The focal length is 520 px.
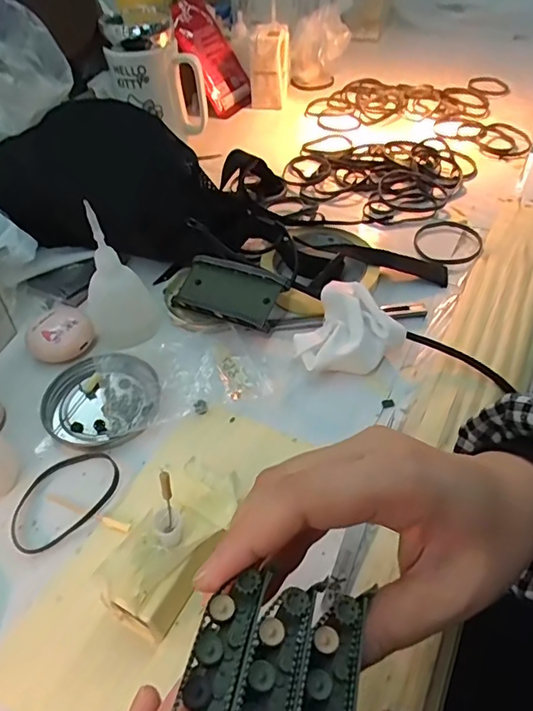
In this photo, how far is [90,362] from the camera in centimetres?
38.4

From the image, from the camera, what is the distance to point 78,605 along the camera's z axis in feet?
0.902

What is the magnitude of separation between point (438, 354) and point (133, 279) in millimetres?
227

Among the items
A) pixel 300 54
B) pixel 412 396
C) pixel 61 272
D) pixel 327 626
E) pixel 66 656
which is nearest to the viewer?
pixel 327 626

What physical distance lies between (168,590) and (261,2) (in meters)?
0.863

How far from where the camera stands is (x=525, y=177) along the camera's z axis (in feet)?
1.827

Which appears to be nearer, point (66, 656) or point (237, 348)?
point (66, 656)

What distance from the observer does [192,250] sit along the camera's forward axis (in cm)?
46.3

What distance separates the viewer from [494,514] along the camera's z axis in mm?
191

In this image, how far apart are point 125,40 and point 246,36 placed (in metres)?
0.205

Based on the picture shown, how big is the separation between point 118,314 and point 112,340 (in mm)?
24

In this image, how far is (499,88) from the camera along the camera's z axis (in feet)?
2.354

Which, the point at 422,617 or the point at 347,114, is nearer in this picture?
the point at 422,617

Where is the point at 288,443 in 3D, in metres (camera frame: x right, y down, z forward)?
(0.015, 0.058, 0.343)

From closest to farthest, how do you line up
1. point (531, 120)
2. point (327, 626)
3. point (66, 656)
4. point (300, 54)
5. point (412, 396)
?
point (327, 626) → point (66, 656) → point (412, 396) → point (531, 120) → point (300, 54)

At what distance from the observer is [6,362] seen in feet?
1.323

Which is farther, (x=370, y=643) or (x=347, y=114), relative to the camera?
(x=347, y=114)

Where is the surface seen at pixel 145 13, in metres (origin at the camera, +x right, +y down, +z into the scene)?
(-0.126, -0.355, 0.545)

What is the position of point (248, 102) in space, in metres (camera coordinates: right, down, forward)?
(-0.024, -0.343, 0.709)

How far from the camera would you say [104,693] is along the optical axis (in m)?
0.248

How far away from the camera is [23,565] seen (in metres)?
0.292

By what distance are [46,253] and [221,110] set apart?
1.188ft

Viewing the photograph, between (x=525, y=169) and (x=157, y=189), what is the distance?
39.5 centimetres
